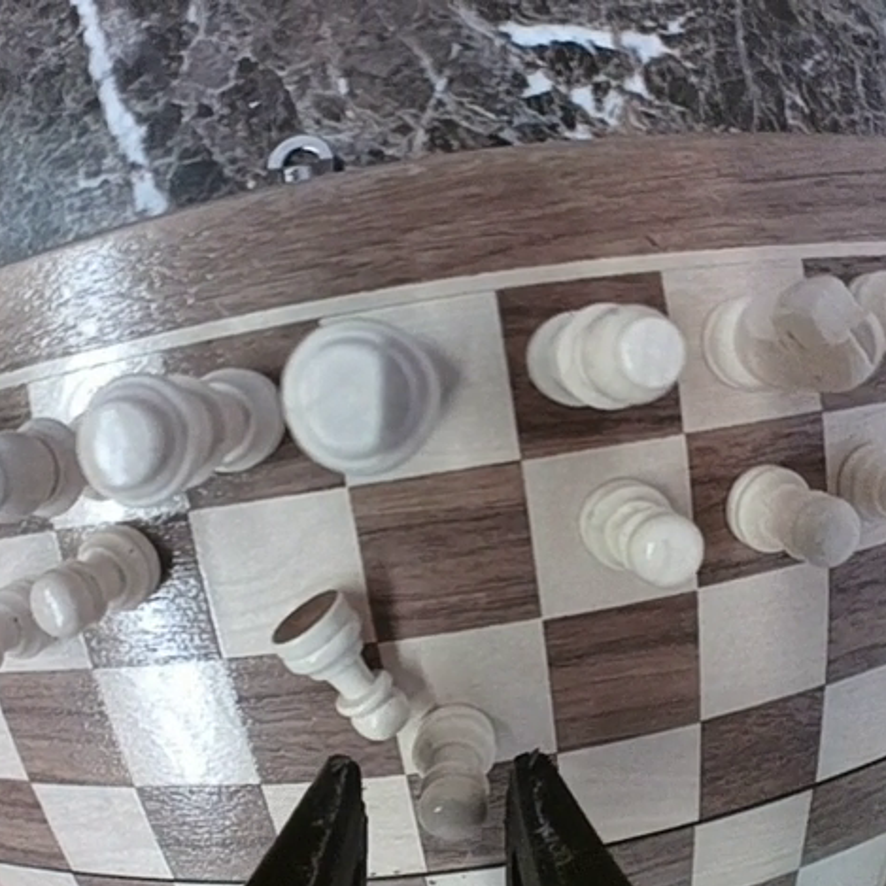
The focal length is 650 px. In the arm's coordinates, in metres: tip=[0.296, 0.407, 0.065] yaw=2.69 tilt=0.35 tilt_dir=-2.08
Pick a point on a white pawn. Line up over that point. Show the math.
White pawn: pixel (320, 637)
Where the gripper would land: (435, 745)
Error right in the picture ≈ -0.019 m
Error up in the picture ≈ 0.022 m
Picture right, in the arm's axes = (cos(yaw), sin(yaw)) = (cos(2.69), sin(2.69)) = (-0.900, 0.436)
Picture up, in the arm's axes = (-sin(yaw), cos(yaw)) = (-0.436, -0.900)
Move = error right × picture right + error up × picture up = -0.019 × (-0.900, 0.436) + 0.022 × (-0.436, -0.900) = (0.008, -0.028) m
New position = tip + move = (0.296, 0.407) + (0.008, -0.028) = (0.304, 0.379) m
Distance to move = √(0.008² + (-0.028)²) = 0.029 m
Lined up before moving (within 0.02 m)? 0.029 ≥ 0.02, so no
